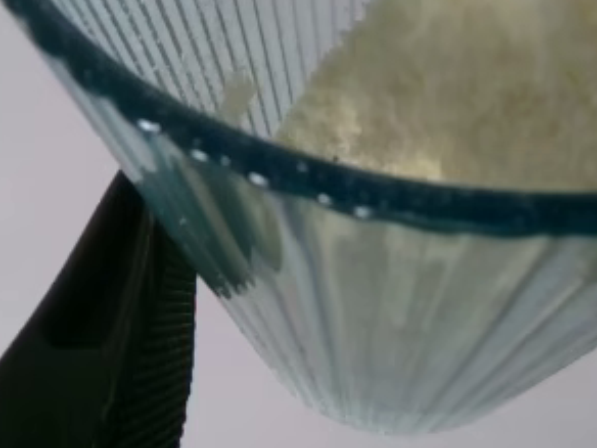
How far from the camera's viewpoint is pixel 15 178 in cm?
43.8

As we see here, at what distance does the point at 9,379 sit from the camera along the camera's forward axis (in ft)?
0.253

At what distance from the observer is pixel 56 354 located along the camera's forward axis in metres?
0.079

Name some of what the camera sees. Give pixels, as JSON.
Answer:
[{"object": "cup", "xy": [403, 311]}]

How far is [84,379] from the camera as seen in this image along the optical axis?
0.077 metres

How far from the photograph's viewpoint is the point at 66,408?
7.5cm

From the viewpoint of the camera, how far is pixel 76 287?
8.6 centimetres
